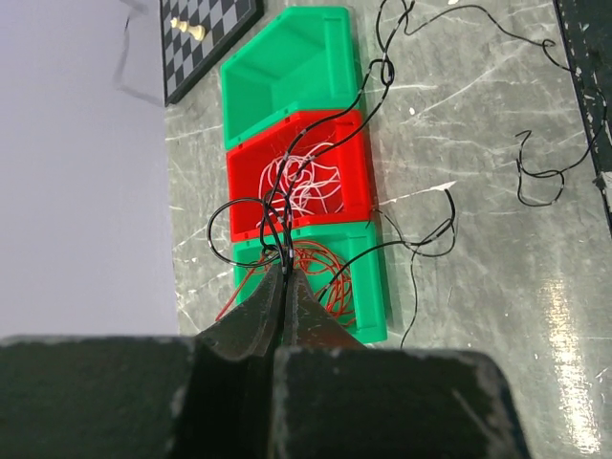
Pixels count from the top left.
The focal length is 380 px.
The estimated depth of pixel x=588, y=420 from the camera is 27.4 cm.
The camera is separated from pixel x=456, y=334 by 34.6 cm.
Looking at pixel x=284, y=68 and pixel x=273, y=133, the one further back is pixel x=284, y=68.
